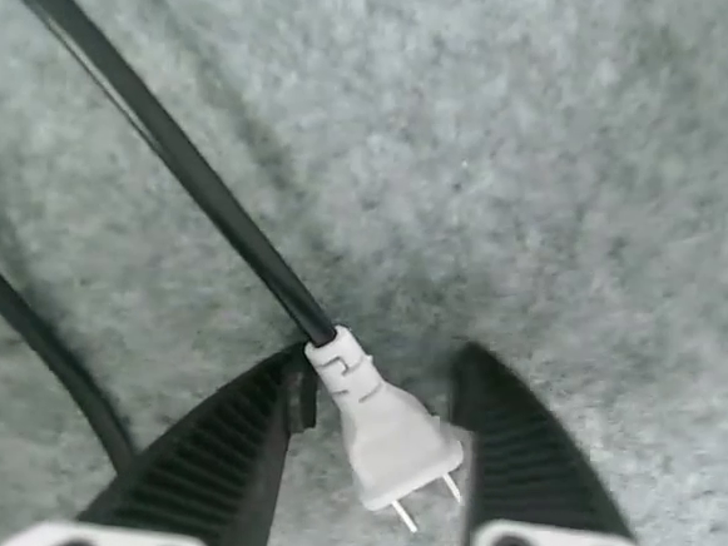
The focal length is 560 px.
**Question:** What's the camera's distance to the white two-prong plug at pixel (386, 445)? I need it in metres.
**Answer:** Roughly 0.112 metres

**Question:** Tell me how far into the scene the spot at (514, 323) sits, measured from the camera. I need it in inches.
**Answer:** Roughly 4.9 inches

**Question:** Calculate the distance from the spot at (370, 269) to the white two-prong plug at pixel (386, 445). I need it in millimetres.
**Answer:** Roughly 35 millimetres

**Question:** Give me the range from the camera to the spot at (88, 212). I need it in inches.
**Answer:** Roughly 4.0 inches

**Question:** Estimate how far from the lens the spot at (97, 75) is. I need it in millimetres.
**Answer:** Roughly 89 millimetres

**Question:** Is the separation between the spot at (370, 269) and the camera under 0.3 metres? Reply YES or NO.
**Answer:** YES

